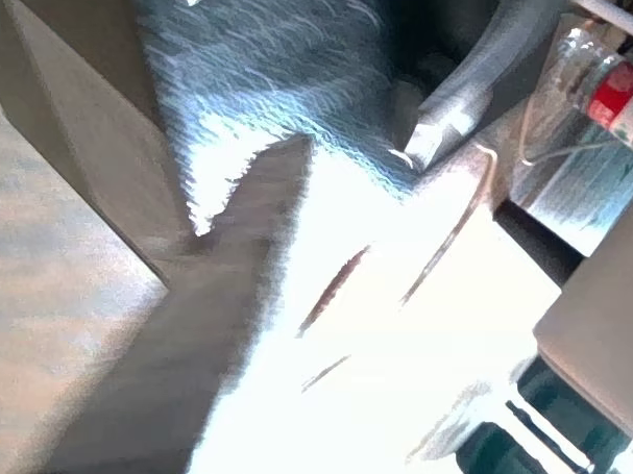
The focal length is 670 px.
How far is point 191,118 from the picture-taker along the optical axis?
0.514ft

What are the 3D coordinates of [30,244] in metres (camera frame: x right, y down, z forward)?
(-0.136, 0.003, 0.365)

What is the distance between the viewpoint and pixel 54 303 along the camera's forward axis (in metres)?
0.405

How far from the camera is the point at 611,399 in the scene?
609mm

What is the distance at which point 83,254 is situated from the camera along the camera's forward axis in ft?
1.294

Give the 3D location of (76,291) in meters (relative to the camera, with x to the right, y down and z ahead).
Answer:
(-0.129, 0.029, 0.410)

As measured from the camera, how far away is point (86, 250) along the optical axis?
0.393 m

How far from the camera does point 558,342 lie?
0.652 m

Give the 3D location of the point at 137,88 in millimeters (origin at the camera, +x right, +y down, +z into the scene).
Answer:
(-37, -32, 153)

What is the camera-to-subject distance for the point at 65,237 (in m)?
0.376

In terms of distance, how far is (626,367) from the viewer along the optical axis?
0.605 meters

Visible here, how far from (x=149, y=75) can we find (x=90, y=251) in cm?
27.0

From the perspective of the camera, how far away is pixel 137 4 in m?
0.131
